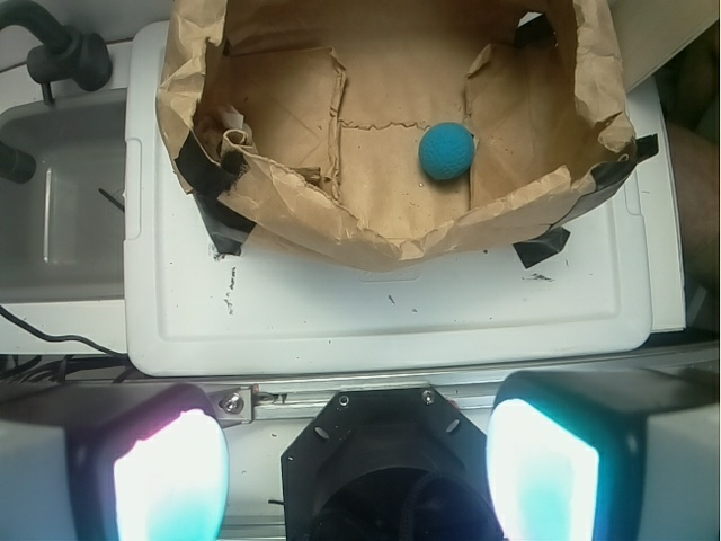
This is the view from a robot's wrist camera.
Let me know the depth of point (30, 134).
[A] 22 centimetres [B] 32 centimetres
[B] 32 centimetres
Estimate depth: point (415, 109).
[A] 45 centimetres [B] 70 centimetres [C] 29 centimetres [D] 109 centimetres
[C] 29 centimetres
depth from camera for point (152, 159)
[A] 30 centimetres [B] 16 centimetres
[A] 30 centimetres
